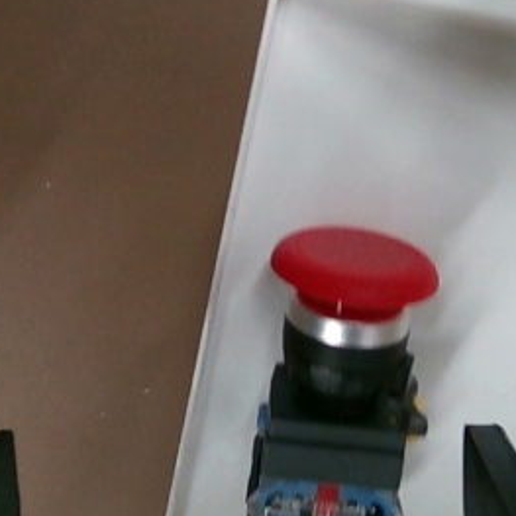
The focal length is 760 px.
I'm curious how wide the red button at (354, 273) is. 2.2cm
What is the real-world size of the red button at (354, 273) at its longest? 3.9cm
